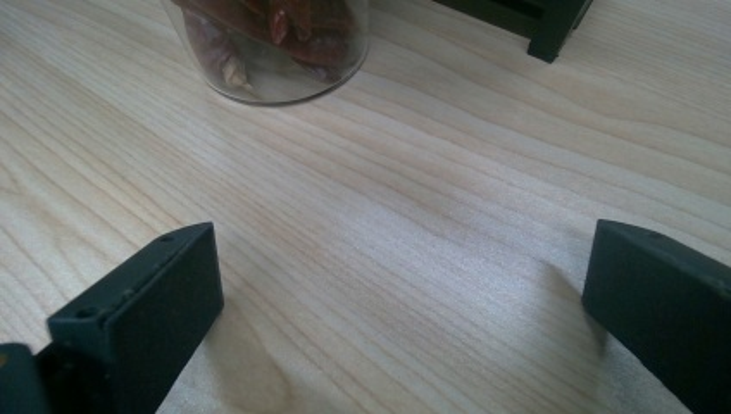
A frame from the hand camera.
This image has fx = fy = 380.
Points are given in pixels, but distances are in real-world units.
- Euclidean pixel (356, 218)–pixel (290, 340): 0.037 metres
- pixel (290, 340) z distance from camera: 0.091 metres
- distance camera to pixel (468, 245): 0.103 metres
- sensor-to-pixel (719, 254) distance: 0.101 metres
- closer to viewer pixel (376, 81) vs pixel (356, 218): pixel (356, 218)
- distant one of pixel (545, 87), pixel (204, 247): pixel (545, 87)
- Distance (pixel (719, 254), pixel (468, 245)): 0.068 metres
